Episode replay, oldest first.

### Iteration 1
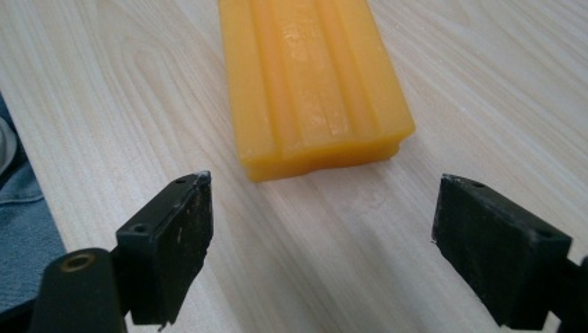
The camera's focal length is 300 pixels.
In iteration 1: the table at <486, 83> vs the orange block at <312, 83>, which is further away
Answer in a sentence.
That would be the table.

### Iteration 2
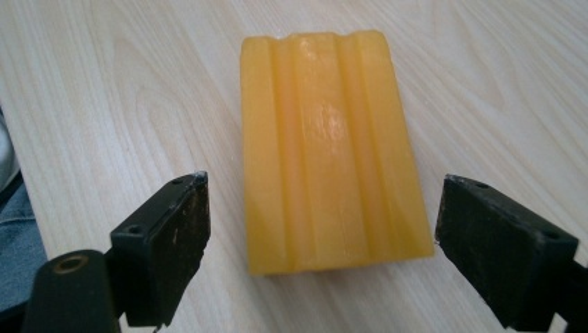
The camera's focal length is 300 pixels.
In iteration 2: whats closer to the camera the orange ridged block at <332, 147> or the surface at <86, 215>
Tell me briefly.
the orange ridged block at <332, 147>

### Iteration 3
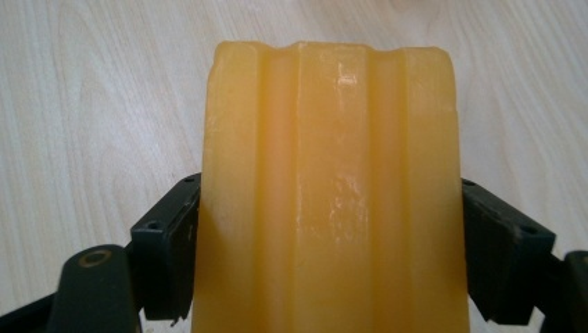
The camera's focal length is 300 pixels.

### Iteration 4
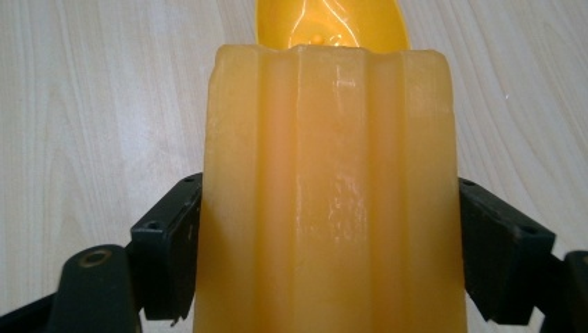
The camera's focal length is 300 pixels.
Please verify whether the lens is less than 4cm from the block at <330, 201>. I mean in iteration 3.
no
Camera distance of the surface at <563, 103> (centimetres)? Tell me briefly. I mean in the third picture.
Roughly 15.7cm from the viewpoint.
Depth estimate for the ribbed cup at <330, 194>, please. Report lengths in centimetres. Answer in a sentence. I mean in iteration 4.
Its depth is about 7.4cm.
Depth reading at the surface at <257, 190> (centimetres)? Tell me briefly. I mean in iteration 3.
Depth: 7.6cm.
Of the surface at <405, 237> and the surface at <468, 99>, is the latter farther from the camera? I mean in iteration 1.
yes
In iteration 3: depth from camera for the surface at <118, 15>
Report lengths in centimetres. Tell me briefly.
About 15.6cm.
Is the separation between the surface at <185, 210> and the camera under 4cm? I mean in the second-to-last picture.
no
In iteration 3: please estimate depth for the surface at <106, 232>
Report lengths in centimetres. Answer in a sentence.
It's 13.8cm away.
